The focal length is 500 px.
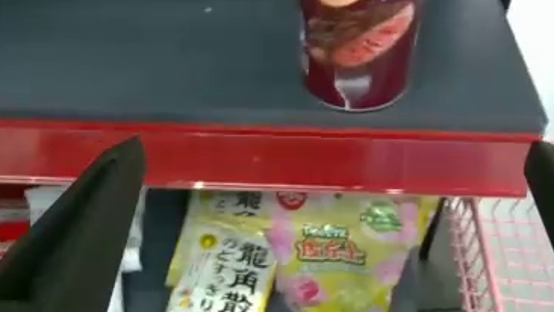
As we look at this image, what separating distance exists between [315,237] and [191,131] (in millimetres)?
294

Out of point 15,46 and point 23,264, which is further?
point 15,46

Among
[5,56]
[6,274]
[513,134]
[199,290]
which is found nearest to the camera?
[6,274]

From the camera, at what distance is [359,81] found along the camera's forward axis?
267 millimetres

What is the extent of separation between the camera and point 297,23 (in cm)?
35.1

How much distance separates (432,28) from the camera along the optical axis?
13.24 inches

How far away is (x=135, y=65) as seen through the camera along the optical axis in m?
0.32

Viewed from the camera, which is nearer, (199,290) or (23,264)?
(23,264)

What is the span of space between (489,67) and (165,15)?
225 millimetres

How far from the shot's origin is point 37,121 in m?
0.30

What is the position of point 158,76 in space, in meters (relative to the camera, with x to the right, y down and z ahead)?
(-0.074, -0.049, 0.315)

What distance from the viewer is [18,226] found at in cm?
69.3

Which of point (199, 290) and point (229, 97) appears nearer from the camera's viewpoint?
point (229, 97)

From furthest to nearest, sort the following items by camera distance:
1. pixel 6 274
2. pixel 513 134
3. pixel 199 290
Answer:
pixel 199 290, pixel 513 134, pixel 6 274

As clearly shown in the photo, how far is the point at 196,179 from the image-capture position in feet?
0.98

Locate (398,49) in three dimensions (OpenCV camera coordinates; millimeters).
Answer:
(63, -55, 256)

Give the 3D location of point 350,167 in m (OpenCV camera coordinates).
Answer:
(0.042, 0.007, 0.288)

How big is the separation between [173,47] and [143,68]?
28 mm

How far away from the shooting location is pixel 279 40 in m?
0.34

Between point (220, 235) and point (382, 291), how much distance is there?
236mm

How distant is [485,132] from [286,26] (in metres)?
0.15

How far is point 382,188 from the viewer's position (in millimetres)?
291

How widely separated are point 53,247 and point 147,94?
0.22 m
